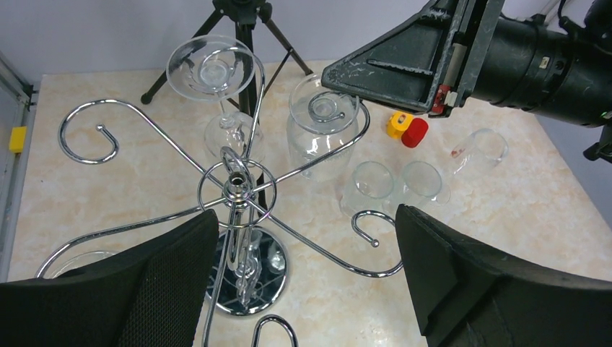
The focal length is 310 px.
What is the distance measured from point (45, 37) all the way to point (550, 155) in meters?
1.08

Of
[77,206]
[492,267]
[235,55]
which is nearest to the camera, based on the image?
[492,267]

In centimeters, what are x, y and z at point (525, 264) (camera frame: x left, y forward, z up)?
(-5.4, 7.8, -2.3)

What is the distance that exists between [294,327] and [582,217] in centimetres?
65.8

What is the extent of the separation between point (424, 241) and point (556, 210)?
741 millimetres

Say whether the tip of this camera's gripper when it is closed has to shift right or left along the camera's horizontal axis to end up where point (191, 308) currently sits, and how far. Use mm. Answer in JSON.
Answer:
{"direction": "left", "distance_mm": 42}

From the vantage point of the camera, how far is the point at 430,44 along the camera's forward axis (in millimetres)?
212

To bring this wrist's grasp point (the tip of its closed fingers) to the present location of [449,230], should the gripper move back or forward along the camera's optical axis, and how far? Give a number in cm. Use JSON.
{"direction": "back", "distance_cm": 3.8}

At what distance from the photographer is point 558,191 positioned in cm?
69.0

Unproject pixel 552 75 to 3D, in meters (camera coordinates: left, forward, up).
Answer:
(-0.161, 0.205, 0.065)

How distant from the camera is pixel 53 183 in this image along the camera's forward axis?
0.52 m

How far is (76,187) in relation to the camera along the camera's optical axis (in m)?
0.52

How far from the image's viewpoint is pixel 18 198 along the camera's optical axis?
0.51 m

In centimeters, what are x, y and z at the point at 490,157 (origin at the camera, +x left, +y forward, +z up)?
(-27.2, 46.9, 2.4)

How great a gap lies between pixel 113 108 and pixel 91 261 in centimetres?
29.5

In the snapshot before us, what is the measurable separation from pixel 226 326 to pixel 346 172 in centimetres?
34.2

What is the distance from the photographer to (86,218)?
19.80 inches

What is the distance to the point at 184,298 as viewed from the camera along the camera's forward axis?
10.3 cm

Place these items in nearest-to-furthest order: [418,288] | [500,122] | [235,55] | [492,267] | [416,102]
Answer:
[492,267], [418,288], [416,102], [235,55], [500,122]

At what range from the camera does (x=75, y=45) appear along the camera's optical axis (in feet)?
1.90

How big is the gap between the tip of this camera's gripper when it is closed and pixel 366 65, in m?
0.13

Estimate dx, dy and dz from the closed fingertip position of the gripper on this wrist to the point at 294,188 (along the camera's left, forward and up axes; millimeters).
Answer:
(31, 440, -8)

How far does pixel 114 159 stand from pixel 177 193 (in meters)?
0.13

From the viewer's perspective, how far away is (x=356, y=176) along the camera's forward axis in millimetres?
492

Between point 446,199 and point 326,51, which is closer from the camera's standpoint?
point 446,199

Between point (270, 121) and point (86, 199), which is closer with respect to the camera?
point (86, 199)

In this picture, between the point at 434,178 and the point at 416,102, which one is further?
the point at 434,178
